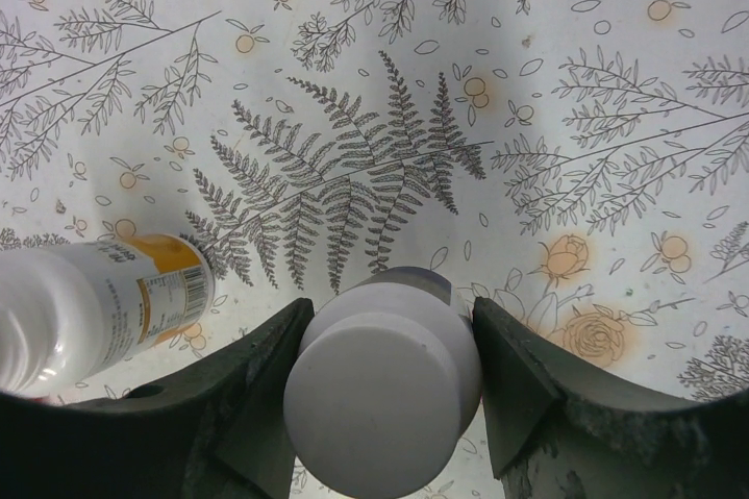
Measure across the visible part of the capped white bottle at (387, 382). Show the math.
True size ≈ 4.3 cm
Edge pixels: (299, 350), (474, 414)
Size in the image = √((474 − 299)² + (414 − 350)²) = 186 px
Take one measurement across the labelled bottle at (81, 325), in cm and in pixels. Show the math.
True size ≈ 4.6 cm
Edge pixels: (72, 244), (87, 376)
Size in the image = √((87 − 72)² + (376 − 244)²) = 133 px
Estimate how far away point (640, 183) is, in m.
0.190
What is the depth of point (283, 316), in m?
0.124
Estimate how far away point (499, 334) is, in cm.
10.9
